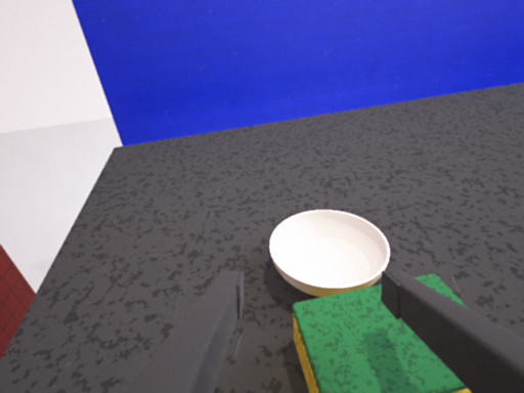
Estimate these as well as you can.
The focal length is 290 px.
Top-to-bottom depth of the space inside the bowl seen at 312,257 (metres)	0.022
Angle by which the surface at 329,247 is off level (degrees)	0
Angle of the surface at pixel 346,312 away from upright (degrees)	90
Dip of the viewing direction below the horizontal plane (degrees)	31
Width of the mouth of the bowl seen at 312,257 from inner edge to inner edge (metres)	0.086
